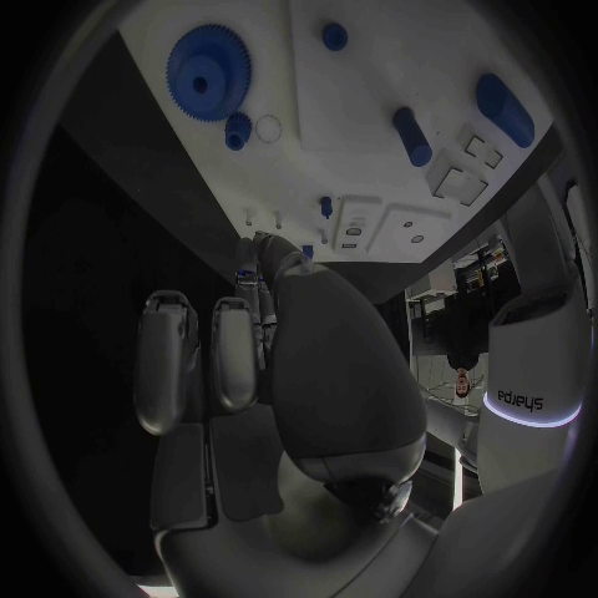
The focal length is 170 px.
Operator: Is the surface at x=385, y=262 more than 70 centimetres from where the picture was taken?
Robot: No.
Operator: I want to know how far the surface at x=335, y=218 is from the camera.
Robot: 22.2 centimetres.
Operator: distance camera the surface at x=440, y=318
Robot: 106.4 centimetres.
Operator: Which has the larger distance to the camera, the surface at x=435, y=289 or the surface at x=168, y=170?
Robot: The surface at x=435, y=289.
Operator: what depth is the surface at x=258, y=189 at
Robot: 18.0 centimetres.
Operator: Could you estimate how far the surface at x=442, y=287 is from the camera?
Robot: 102.4 centimetres.
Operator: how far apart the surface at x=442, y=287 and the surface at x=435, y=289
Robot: 7.2 centimetres.
